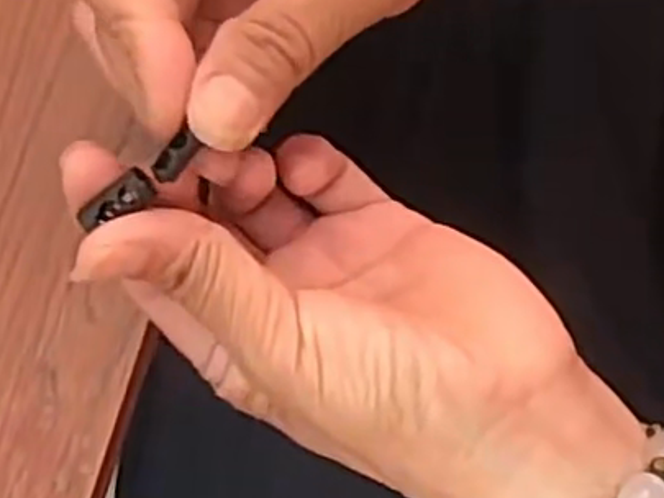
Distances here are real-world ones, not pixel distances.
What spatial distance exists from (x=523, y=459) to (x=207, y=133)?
0.347 feet

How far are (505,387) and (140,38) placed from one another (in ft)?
0.38

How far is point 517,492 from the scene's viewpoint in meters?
0.23

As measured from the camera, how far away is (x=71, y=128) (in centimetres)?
30.0

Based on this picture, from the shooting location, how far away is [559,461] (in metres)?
0.23

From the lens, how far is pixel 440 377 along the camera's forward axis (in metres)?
0.22

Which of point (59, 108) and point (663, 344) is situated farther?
point (663, 344)

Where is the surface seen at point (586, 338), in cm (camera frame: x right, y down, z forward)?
(9.6, 3.3, 36.0)

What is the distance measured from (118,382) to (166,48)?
10.9 centimetres

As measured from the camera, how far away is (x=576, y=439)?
230 mm

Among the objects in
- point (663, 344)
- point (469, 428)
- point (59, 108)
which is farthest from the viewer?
point (663, 344)

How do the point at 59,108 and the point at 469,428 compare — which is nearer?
the point at 469,428

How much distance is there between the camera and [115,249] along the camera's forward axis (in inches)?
8.62

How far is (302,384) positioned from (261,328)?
16 mm

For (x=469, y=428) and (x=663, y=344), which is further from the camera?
(x=663, y=344)

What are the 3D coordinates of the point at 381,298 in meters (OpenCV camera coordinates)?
(0.014, 0.014, 0.264)

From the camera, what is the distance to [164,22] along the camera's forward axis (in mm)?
218

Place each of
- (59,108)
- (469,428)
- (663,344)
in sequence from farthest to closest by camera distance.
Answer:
(663,344), (59,108), (469,428)

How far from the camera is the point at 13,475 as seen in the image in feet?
0.90

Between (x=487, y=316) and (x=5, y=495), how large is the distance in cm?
14.2

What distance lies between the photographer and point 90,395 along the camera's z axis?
28.1 centimetres

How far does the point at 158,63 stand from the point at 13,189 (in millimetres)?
101

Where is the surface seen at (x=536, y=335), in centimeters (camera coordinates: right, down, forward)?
(5.1, 2.1, 23.8)
